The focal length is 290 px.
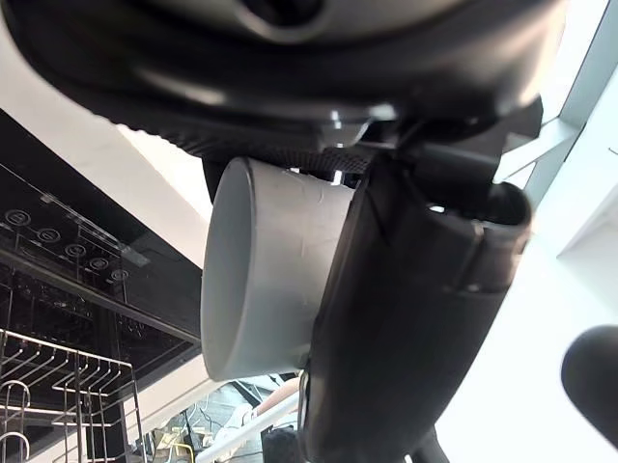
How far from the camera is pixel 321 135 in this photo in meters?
0.055

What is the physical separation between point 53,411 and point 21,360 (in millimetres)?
116

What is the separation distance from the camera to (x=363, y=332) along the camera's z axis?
2.49 inches

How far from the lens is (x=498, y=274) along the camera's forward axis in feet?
0.174

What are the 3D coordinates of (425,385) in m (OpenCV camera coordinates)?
(0.023, 0.031, 0.064)

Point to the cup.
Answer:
(261,280)

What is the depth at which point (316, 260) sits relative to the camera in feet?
0.290

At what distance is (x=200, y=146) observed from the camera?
0.272ft

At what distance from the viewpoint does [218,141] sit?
0.075m

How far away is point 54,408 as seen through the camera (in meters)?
0.422

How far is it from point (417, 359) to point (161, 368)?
0.576 metres

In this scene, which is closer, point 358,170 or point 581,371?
point 581,371

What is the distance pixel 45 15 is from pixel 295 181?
0.207 ft

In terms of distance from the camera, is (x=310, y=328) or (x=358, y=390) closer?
(x=358, y=390)

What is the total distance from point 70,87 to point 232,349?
0.074m

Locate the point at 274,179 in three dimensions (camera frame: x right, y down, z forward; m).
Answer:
(-0.015, -0.020, 0.090)

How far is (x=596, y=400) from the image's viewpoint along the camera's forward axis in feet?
0.220

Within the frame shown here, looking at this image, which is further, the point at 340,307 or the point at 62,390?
the point at 62,390
